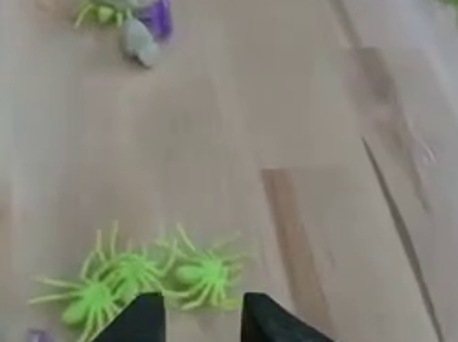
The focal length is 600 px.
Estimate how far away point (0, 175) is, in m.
0.201
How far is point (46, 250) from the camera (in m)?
0.188
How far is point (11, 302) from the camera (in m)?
0.177
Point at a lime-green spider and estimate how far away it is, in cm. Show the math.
Position in the image: (208, 269)
Edges: (177, 267), (237, 276)
Size in the image = √((237 − 177)² + (276 − 267)²) = 61 px
Real size ≈ 2.0 cm
Depth = focal length × real size / size in the image = 600 × 2.0 / 61 = 19.7 cm
